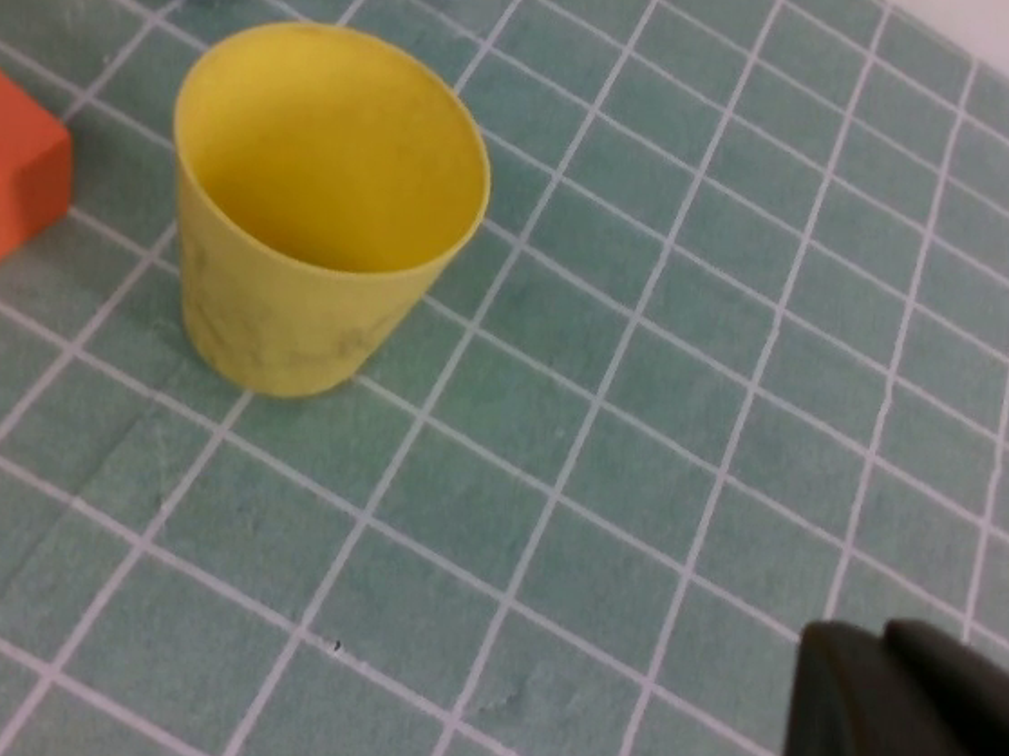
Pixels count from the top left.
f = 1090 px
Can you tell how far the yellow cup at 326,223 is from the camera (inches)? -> Approx. 13.5 in
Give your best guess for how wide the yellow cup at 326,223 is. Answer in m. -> Approx. 0.078 m
